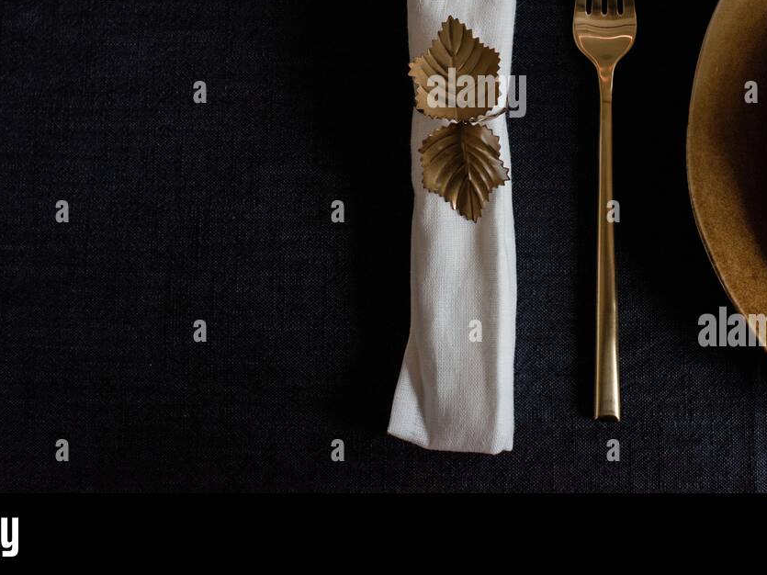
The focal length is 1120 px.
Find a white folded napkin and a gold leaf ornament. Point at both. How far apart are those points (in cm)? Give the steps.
White folded napkin: at (447, 241), depth ~ 45.2 cm
Gold leaf ornament: at (456, 74), depth ~ 44.5 cm
Gap in the image plane ~ 6.7 cm
Depth gap = 45.2 - 44.5 = 0.7 cm
Total distance = sqrt(gap in the image plane**2 + depth gap**2) = sqrt(6.7**2 + 0.7**2) = 6.7 cm
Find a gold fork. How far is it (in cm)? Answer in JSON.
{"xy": [604, 52], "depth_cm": 46.2}
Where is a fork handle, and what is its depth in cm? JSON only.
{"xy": [607, 272], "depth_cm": 45.1}
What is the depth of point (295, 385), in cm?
46.8
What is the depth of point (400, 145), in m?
0.474
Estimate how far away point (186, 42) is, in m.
0.480
